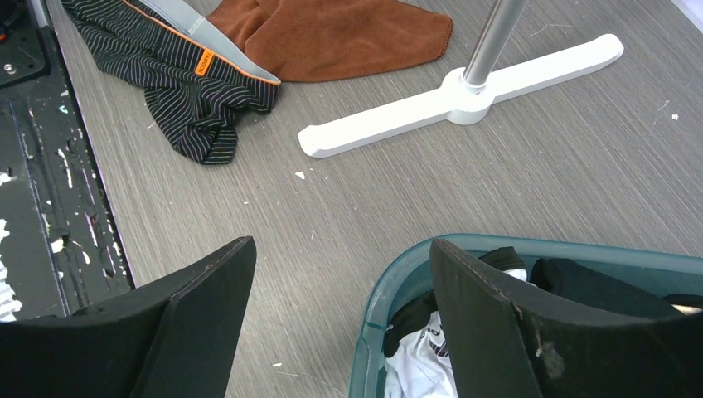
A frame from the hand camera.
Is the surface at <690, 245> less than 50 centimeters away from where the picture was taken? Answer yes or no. Yes
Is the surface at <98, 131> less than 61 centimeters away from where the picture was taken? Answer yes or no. Yes
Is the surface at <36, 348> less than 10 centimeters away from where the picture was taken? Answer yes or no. Yes
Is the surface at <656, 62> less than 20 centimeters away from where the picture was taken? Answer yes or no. No
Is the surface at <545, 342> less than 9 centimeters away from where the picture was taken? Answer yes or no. Yes
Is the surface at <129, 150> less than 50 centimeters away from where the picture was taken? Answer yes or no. Yes
